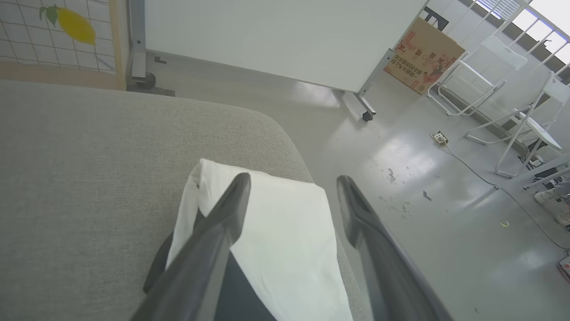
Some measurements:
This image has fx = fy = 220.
Where along the depth axis is the printed cardboard box at pixel (423,55), counting from the camera? Roughly is fine.
194 centimetres.
Where along the depth axis is the power strip at pixel (440,139), counting from the camera? Roughly is fine.
152 centimetres.
Where along the depth axis is the pale glossy floor at pixel (401,187), counting from the camera? Roughly is fine.
99 centimetres.
